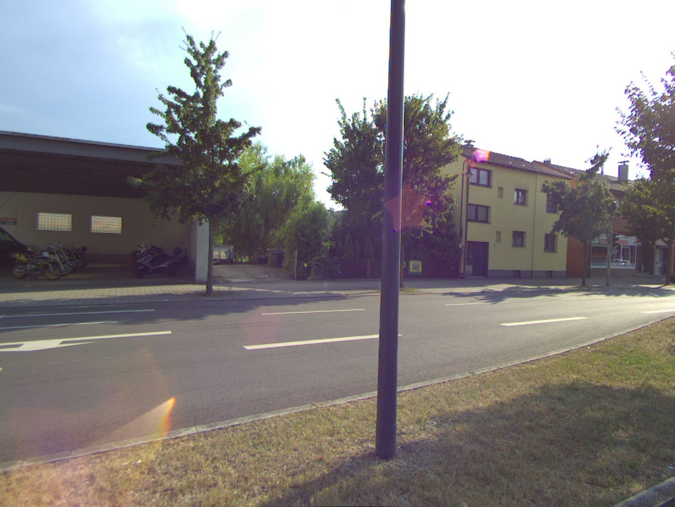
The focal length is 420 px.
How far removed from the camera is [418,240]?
24.6 meters

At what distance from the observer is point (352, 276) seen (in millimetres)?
21343

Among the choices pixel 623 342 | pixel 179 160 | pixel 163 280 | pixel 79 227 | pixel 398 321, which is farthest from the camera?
pixel 79 227

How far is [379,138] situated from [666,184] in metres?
7.00

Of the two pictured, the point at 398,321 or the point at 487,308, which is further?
the point at 487,308

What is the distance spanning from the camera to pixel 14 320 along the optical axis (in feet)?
28.1

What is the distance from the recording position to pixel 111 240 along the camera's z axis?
33219mm

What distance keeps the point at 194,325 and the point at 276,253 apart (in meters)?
16.7

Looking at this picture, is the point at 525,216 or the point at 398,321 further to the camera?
the point at 525,216

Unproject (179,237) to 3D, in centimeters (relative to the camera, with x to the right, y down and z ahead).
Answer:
(-1308, -127, 3508)

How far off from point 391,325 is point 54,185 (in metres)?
28.9

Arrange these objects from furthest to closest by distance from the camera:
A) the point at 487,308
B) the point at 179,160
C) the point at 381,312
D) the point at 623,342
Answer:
the point at 179,160 > the point at 487,308 > the point at 381,312 > the point at 623,342

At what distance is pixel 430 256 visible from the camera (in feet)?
80.7

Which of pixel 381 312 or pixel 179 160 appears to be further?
pixel 179 160

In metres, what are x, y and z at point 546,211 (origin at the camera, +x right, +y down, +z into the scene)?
(14.92, -2.91, 29.05)

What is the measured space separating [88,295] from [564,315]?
13.3m

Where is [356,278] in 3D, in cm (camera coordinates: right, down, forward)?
(99, 119, 2101)

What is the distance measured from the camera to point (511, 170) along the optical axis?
2716cm

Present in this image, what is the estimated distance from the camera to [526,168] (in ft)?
91.6

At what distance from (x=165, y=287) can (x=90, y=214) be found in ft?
73.9

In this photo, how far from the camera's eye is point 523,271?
28.1 m

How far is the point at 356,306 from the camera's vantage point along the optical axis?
11638mm

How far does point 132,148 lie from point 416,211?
11704mm
